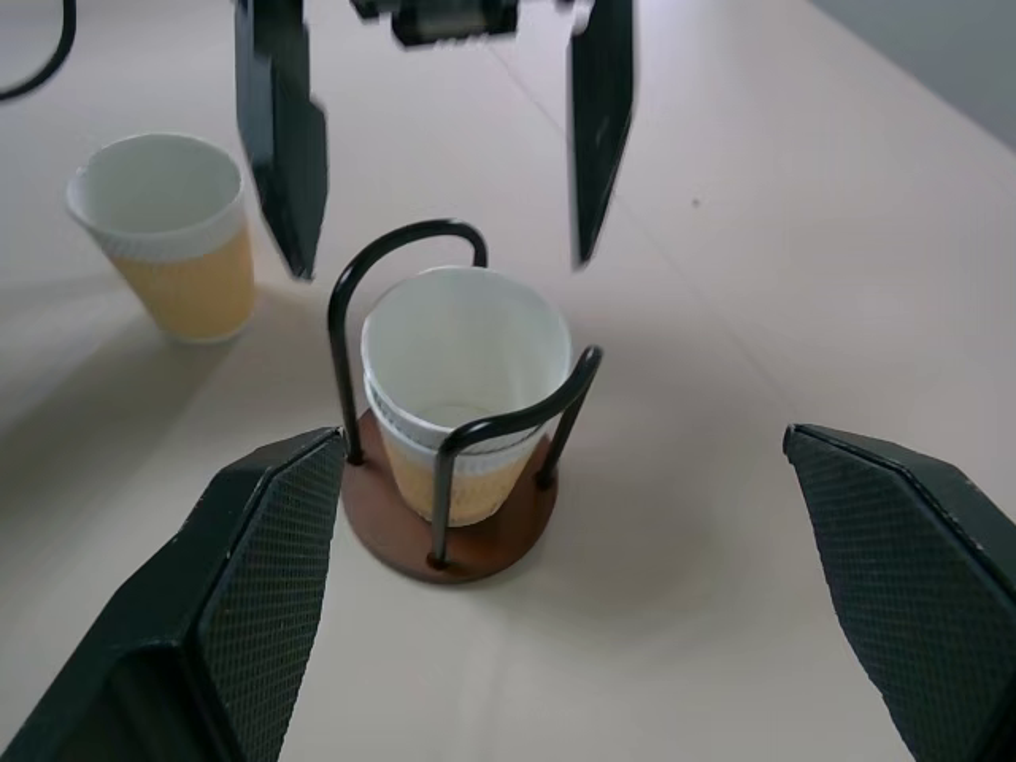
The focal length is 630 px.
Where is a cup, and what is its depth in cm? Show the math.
Location: (156, 199)
Endpoints: (124, 277), (241, 183)
Size in pixels = √((241 − 124)² + (277 − 183)²) = 150 px
Real size ≈ 6.9 cm
Distance = focal length × real size ÷ size in pixels = 630 × 6.9 ÷ 150 = 29.0 cm
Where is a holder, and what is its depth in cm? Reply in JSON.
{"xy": [438, 554], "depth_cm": 25.6}
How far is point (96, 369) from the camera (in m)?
0.317
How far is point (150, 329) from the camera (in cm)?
33.4
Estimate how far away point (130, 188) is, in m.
0.293
